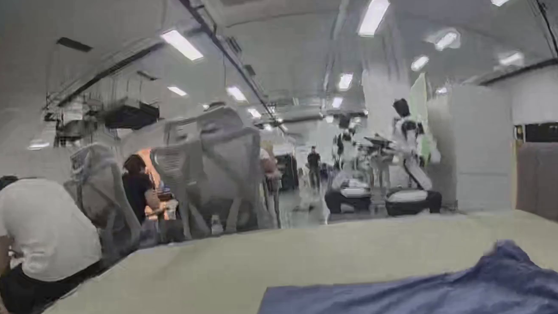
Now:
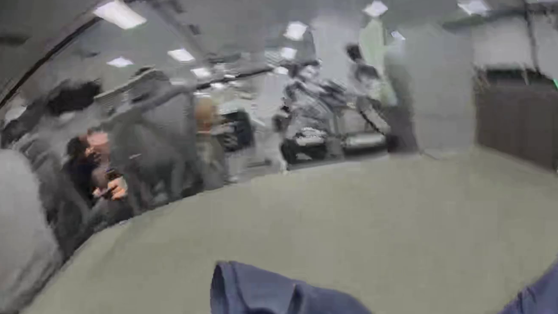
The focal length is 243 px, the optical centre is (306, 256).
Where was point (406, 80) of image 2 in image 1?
[448, 136]
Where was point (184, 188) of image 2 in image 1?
[238, 224]
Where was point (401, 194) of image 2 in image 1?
[451, 253]
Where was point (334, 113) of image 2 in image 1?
[380, 167]
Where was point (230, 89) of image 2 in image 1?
[279, 133]
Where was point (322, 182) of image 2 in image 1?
[376, 235]
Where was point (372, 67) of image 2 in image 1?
[417, 122]
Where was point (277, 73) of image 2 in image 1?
[326, 122]
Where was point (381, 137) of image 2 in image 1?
[424, 193]
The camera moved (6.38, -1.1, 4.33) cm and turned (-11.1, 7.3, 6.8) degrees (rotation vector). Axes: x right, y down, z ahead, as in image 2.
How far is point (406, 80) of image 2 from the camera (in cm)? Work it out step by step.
Match in image 1: (448, 136)
Lens distortion: too large to triangulate
Depth ≈ 232.7 cm
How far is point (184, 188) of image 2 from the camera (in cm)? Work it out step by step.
Match in image 1: (238, 224)
Lens distortion: too large to triangulate
Depth ≈ 101.6 cm
